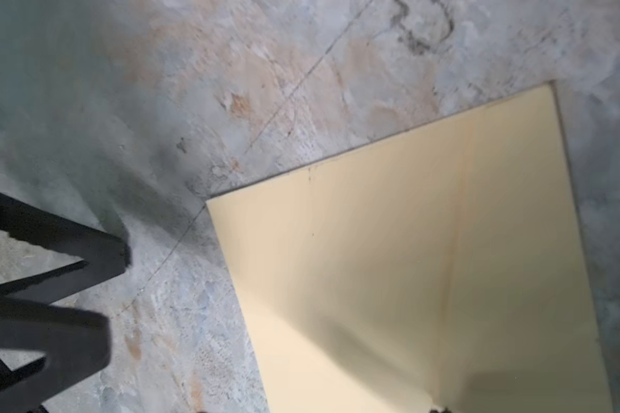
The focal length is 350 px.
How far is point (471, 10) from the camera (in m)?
0.081
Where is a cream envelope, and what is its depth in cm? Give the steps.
Pixel: (405, 256)
Opposite edges: (261, 375), (593, 314)
Size in the image = sqrt((593 - 261)^2 + (375 - 314)^2) = 338 px
Real size ≈ 10.4 cm
Depth = focal length * real size / size in the image = 350 * 10.4 / 338 = 10.8 cm
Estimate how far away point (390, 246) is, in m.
0.101
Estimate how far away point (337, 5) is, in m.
0.092
